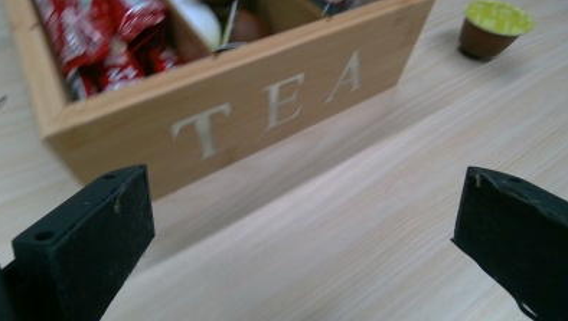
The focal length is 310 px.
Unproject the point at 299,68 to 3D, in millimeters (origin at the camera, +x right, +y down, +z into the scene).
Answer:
(8, -51, 174)

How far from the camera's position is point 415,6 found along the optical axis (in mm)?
198

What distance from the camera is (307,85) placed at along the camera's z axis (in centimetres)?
19.0

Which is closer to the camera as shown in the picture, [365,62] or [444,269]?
[444,269]

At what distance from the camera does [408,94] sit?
0.259m

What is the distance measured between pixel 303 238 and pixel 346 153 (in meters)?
0.071

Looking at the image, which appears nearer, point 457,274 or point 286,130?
point 457,274

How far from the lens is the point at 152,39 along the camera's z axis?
203mm

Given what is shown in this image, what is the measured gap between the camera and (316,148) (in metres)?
0.218

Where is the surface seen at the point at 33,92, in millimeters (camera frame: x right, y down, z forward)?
(-107, -29, 130)

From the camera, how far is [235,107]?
165 millimetres

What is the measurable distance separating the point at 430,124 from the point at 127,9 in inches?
8.80

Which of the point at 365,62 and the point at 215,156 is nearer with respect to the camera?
the point at 215,156

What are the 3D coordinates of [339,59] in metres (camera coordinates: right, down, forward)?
(0.033, -0.061, 0.190)

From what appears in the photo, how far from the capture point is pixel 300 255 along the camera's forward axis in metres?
0.173

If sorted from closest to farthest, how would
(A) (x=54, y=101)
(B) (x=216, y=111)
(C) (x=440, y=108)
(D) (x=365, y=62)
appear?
(A) (x=54, y=101)
(B) (x=216, y=111)
(D) (x=365, y=62)
(C) (x=440, y=108)

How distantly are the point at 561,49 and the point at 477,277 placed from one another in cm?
27.9

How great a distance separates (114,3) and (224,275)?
179 millimetres

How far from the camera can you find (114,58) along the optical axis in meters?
0.183

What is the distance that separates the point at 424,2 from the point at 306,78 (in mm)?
94

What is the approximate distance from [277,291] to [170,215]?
75mm

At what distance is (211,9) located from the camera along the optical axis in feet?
0.704

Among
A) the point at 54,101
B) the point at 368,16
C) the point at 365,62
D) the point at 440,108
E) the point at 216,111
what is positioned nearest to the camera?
the point at 54,101
